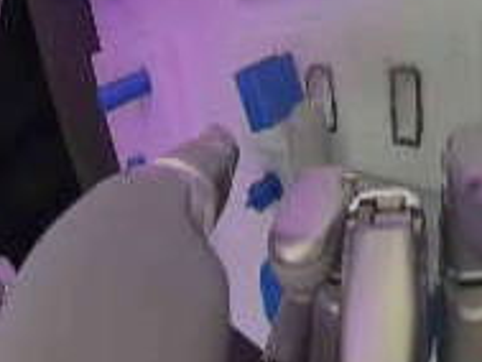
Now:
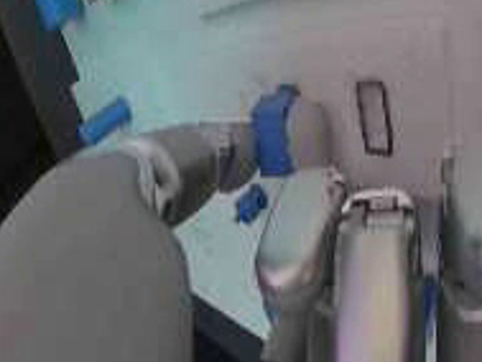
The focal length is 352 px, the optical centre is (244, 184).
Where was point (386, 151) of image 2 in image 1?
[414, 142]
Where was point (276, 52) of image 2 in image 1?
[312, 33]
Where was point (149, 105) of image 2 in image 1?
[172, 79]
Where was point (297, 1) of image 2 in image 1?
out of view
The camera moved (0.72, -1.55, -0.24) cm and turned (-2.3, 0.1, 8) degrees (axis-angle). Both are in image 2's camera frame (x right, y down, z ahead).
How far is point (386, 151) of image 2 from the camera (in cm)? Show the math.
Match in image 1: (414, 142)
Lens distortion: too large to triangulate
Estimated depth ≈ 12.0 cm
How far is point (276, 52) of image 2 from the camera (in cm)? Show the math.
Match in image 1: (312, 33)
Lens distortion: too large to triangulate
Estimated depth ≈ 13.6 cm
